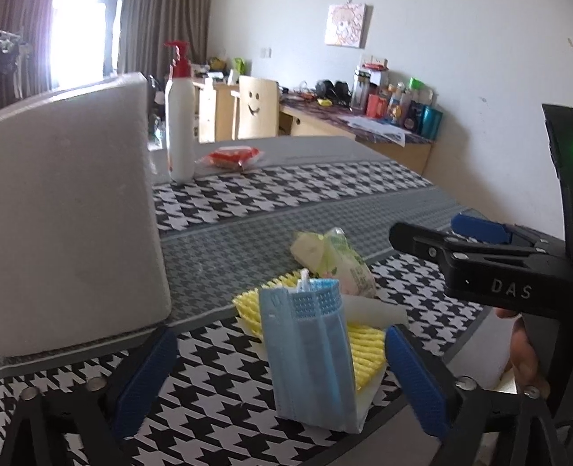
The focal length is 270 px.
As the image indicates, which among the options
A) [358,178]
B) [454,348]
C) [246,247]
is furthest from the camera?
[358,178]

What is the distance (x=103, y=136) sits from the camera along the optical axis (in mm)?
90

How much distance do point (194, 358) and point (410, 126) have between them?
1243 mm

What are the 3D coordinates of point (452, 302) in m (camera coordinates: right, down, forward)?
(0.170, 0.068, 0.231)

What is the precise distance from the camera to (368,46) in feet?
3.894

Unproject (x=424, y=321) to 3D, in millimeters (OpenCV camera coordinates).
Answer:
(122, 76, 208)

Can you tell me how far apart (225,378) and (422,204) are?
1.306 ft

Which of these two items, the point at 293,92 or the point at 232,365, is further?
the point at 293,92

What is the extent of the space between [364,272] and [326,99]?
120.4 centimetres

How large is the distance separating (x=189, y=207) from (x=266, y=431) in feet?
0.825

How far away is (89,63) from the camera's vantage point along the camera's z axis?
2.257 m

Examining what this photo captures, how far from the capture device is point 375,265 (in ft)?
0.862

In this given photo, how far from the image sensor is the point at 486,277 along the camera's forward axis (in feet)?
0.276

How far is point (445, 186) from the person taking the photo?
1090mm

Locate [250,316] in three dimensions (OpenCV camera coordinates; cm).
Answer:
(-2.5, 5.7, 17.9)

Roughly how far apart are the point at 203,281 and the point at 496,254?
20.6 centimetres

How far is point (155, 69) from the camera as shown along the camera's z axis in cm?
273.2

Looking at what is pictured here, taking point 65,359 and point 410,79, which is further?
point 410,79

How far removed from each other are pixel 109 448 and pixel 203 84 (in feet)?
7.046

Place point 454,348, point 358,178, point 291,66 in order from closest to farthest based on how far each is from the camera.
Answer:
point 454,348 → point 358,178 → point 291,66

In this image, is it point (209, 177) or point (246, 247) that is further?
point (209, 177)

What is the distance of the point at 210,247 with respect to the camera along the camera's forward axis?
0.818 feet

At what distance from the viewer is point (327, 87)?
124.8 cm
